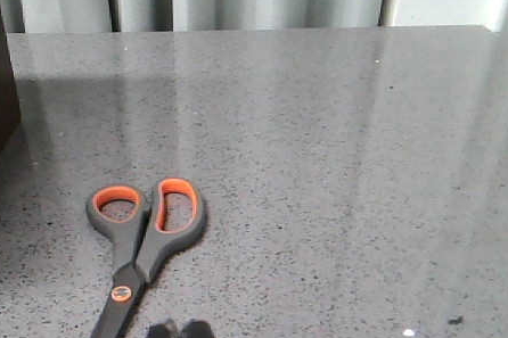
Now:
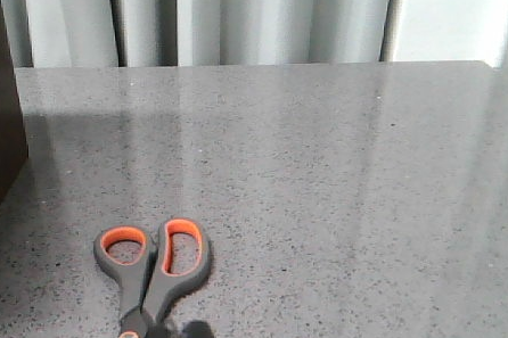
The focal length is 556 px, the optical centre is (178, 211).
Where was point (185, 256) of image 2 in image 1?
[179, 215]
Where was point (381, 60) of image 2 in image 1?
[380, 25]
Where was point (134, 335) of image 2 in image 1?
[127, 289]
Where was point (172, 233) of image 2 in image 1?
[166, 193]
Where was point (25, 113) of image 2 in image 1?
[17, 77]
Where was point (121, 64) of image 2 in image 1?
[114, 29]
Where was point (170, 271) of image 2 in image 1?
[164, 229]
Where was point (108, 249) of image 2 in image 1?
[101, 208]
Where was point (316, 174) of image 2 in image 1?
[312, 136]
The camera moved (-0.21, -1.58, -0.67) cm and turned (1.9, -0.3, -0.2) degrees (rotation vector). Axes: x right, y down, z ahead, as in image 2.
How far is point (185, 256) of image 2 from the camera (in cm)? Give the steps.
Match in image 1: (179, 215)
Lens distortion: small
With the camera's turn undone = (179, 215) rotated by (-1.9, 0.3, 0.2) degrees = (182, 233)
Disparity in y = 233 - 256 = -23 px
Pixels from centre = 233 - 211 = 22 px
Depth = (focal length * move down - pixels from centre * move ahead) / disparity = (556 * (-1.58) - 22 * (-0.67)) / (-23) = (-878.48 - (-14.74)) / (-23) = -863.74 / (-23) = 37.6 cm
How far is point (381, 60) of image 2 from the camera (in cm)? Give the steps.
Match in image 1: (380, 25)
Lens distortion: small
With the camera's turn undone = (380, 25) rotated by (-1.9, 0.3, 0.2) degrees = (382, 46)
Disparity in y = 46 - 60 = -14 px
Pixels from centre = 46 - 211 = -165 px
Depth = (focal length * move down - pixels from centre * move ahead) / disparity = (556 * (-1.58) - (-165) * (-0.67)) / (-14) = (-878.48 - 110.55) / (-14) = -989.03 / (-14) = 70.6 cm
